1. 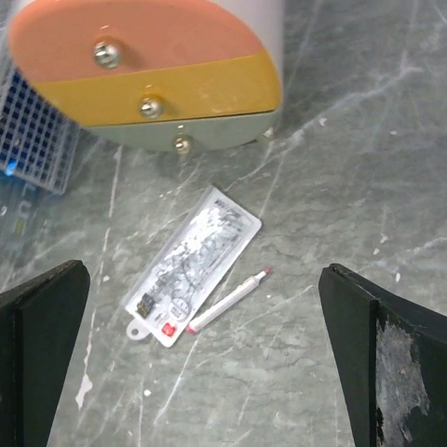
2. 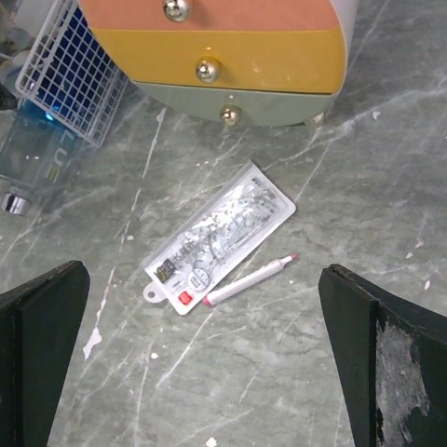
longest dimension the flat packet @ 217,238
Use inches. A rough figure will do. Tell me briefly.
Around 7 in long.

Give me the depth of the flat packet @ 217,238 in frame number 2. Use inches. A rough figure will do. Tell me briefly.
18 in, roughly.

